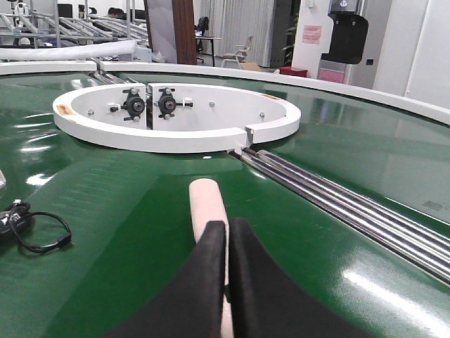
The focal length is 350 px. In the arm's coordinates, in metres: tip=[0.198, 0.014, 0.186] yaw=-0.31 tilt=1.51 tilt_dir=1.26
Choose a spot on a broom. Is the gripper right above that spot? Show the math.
Broom: at (208, 203)
Spot straight below the gripper: below the image
Gap right in the image ≈ -0.005 m
Gap up in the image ≈ 0.241 m
Image right, in the arm's axes = (cos(yaw), sin(yaw)) = (cos(-0.31), sin(-0.31)) = (0.952, -0.305)
Image up, in the arm's axes = (-sin(yaw), cos(yaw)) = (0.305, 0.952)
Move = gap right × image right + gap up × image up = -0.005 × (0.952, -0.305) + 0.241 × (0.305, 0.952) = (0.069, 0.231) m
Goal = tip + move = (0.198, 0.014) + (0.069, 0.231) = (0.267, 0.245) m
Distance to move = √(0.069² + 0.231²) = 0.241 m
Lined up (within 0.02 m)? 0.241 ≥ 0.02, so no
